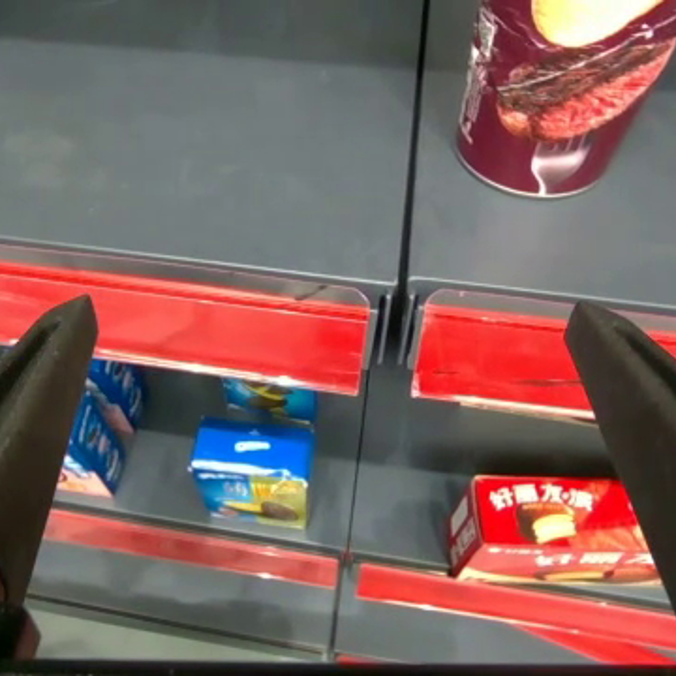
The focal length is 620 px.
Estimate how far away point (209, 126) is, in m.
0.296
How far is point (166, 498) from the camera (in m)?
0.632
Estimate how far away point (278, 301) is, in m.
0.246
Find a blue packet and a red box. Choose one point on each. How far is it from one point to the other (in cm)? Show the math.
Blue packet: pixel (252, 470), depth ≈ 50.9 cm
Red box: pixel (558, 528), depth ≈ 49.4 cm
Gap in the image plane ≈ 25.2 cm
Depth gap = 50.9 - 49.4 = 1.5 cm
Distance = √(gap in the image plane² + depth gap²) = √(25.2² + 1.5²) = 25.2 cm
